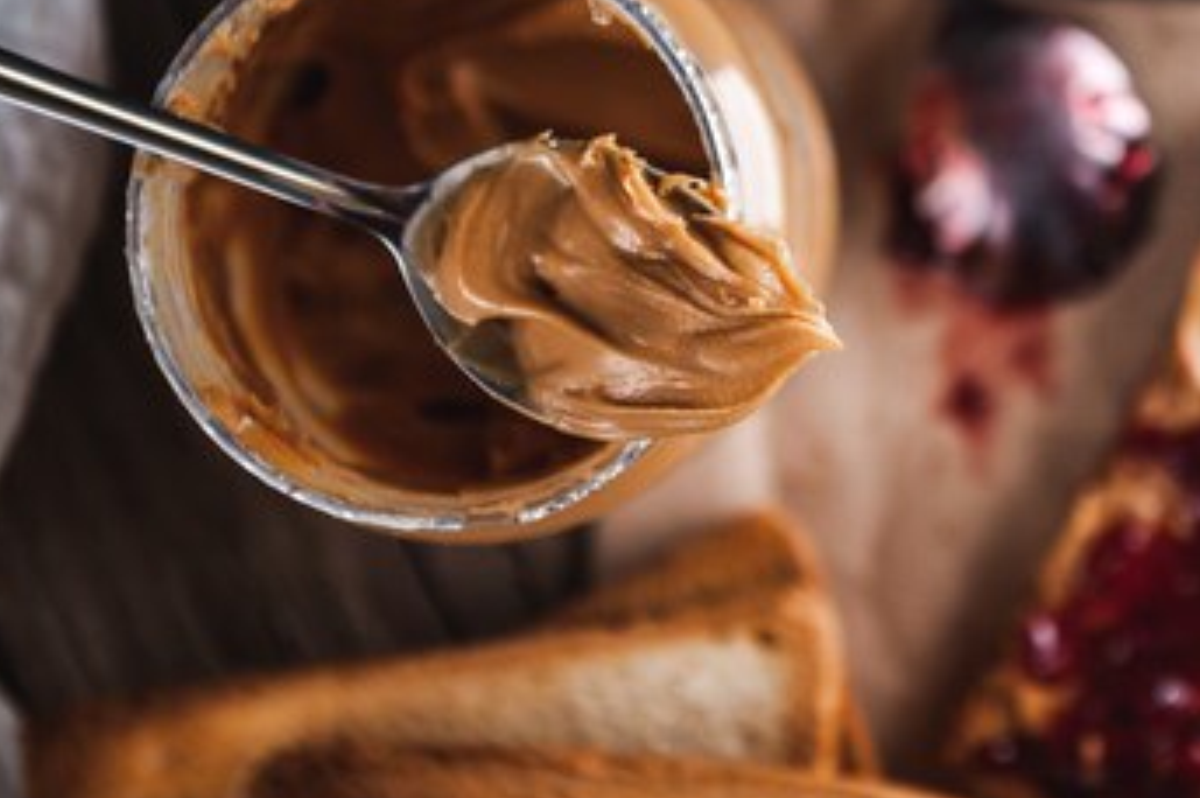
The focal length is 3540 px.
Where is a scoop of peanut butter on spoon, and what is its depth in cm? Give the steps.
Location: (613, 292)
Edges: (414, 222), (830, 348)
Size in pixels = sqrt((830 - 414)^2 + (348 - 222)^2) = 435 px
True size ≈ 4.5 cm
Depth = focal length * true size / size in pixels = 3540 * 4.5 / 435 = 36.6 cm
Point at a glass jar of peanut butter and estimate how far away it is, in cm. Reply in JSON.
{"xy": [418, 110], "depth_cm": 41.6}
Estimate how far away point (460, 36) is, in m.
0.416
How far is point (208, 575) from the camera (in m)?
0.478
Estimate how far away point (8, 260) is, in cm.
45.1
